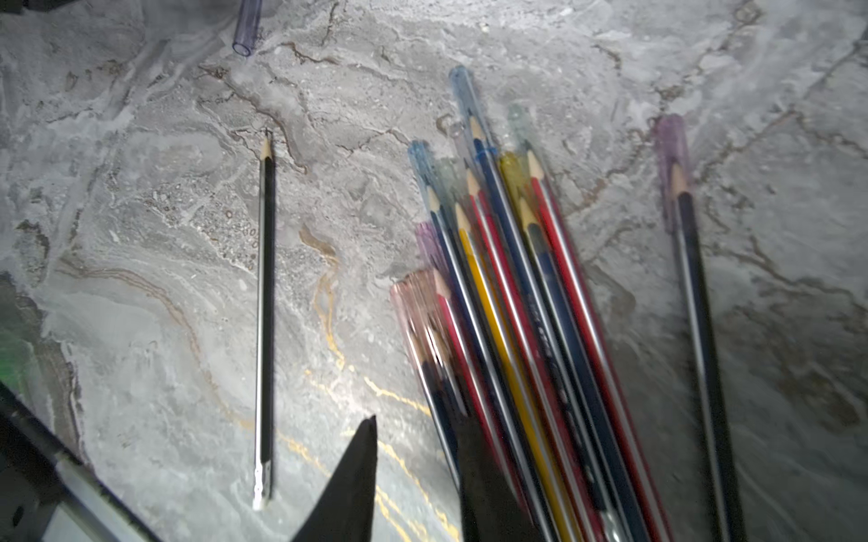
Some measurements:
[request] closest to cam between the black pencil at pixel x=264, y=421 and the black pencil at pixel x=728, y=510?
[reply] black pencil at pixel x=728, y=510
